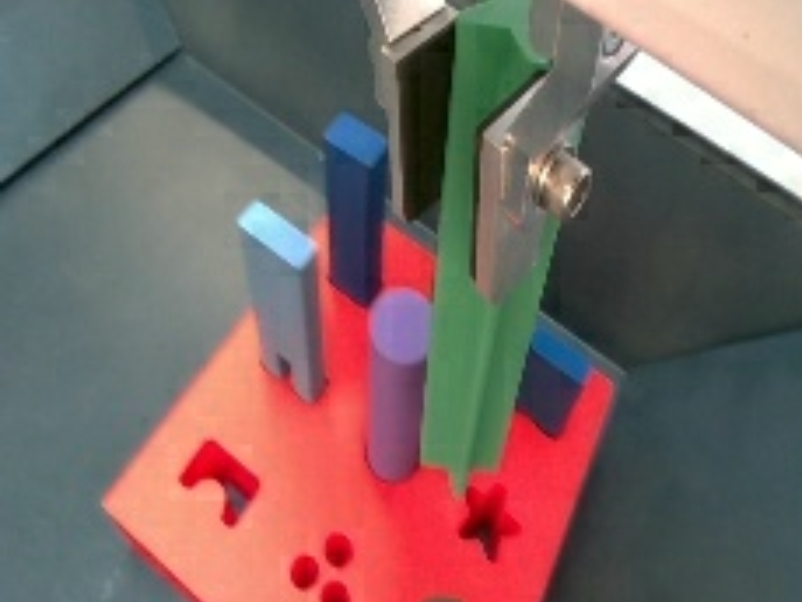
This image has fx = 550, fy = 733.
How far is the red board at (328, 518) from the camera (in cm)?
31.1
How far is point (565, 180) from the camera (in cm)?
10.9
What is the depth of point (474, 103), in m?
0.133
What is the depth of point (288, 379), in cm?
35.0
